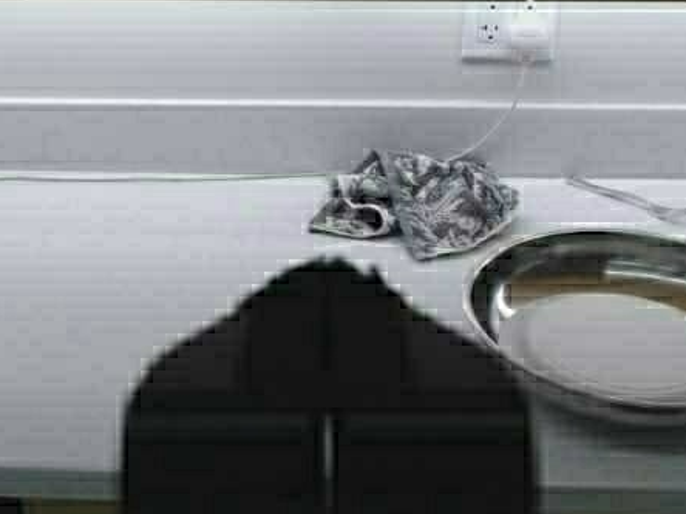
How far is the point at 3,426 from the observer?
85.8cm

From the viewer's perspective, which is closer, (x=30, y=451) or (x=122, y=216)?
(x=30, y=451)

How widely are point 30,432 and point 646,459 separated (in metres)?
0.499

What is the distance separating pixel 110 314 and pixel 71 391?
127mm

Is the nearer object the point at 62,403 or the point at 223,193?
the point at 62,403

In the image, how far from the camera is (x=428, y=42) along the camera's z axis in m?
1.212

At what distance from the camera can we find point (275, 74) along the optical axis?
1238 millimetres

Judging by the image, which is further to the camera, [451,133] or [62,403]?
[451,133]

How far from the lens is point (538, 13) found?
1177 millimetres

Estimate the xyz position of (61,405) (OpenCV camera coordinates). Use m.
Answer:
(-0.241, 0.127, 0.882)

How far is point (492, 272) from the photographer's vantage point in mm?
980

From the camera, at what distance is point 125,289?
104.9 centimetres

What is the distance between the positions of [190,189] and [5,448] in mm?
493

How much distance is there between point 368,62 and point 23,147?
17.35 inches

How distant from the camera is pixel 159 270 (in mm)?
1083

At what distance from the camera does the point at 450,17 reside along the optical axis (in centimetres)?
119.7

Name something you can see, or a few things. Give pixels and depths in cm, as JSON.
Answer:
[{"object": "fork", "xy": [624, 199], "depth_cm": 122.1}, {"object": "steel bowl", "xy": [638, 323], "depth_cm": 98.7}]

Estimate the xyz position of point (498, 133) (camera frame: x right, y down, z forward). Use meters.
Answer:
(0.187, -0.150, 1.248)
